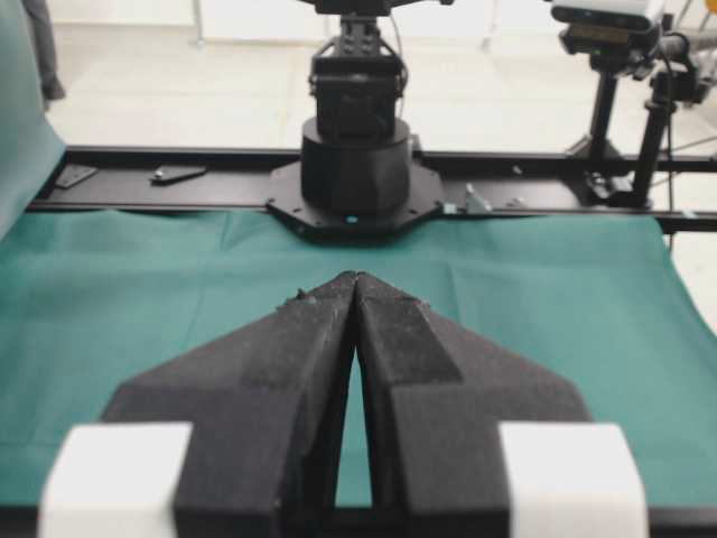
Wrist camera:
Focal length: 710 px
Which would the camera see as farther away: the spot at pixel column 502, row 513 or the spot at pixel column 592, row 332? The spot at pixel column 592, row 332.
Find the distance between the spot at pixel column 502, row 513 and the spot at pixel column 592, row 332. A rough figure will do. 549 mm.
I'd like to know how much farther the spot at pixel column 363, row 191 is than the spot at pixel column 76, row 309 from where the camera is. A rough figure will do. 115 mm.
I want to know how far the spot at pixel column 461, row 342 is from the camera. A rough figure will do. 79 mm.
Compared with the spot at pixel column 439, row 135, is the spot at pixel column 315, row 218 farther from the camera? No.
